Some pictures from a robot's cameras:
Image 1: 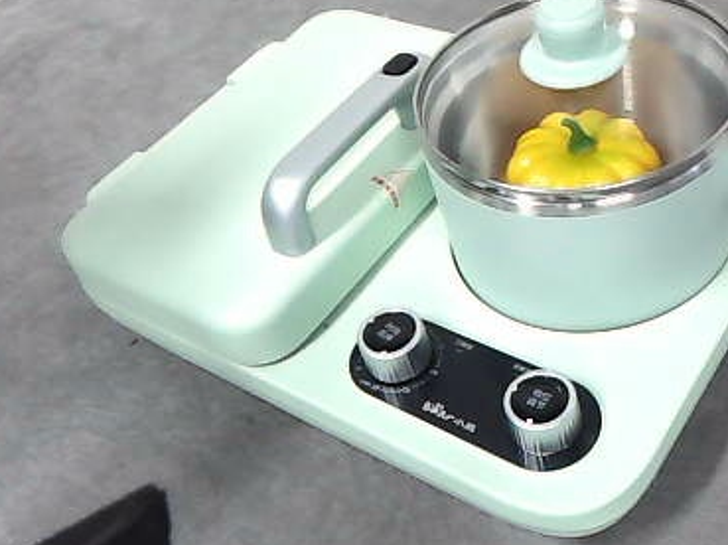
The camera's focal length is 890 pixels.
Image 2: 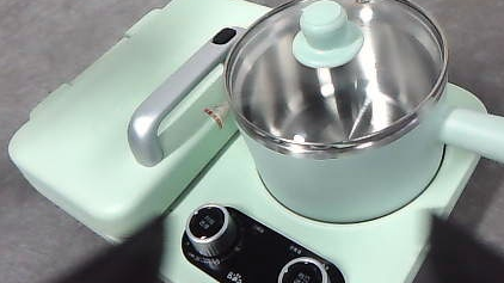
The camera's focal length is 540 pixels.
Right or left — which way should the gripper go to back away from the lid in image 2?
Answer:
left
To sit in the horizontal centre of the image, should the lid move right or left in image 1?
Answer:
left
